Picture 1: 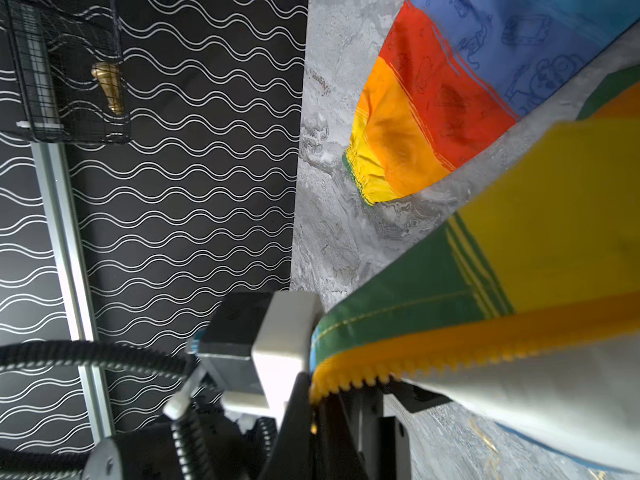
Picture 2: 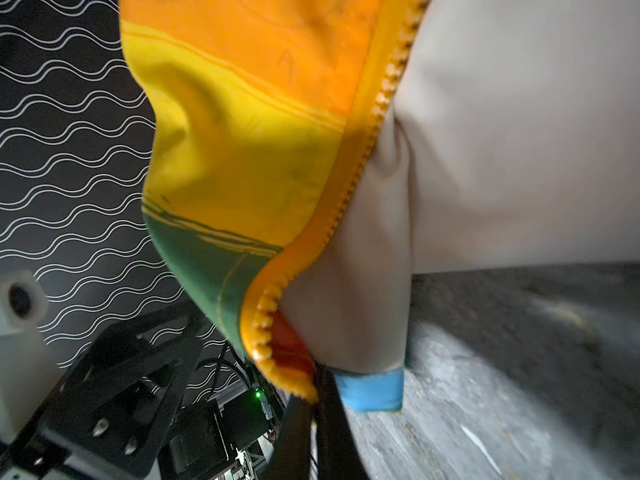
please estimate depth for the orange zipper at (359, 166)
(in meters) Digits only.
0.082
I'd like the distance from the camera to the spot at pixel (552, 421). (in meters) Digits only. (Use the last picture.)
0.072
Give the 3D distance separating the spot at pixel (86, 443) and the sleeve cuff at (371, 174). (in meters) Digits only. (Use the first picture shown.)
0.749
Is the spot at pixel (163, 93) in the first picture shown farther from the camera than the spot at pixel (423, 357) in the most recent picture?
yes
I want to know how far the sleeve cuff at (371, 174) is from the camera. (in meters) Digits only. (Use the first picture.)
0.316
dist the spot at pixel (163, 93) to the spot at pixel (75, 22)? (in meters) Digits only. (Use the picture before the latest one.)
0.127
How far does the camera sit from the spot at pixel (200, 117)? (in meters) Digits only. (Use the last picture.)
0.124
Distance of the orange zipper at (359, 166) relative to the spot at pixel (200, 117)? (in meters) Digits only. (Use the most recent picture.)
0.086
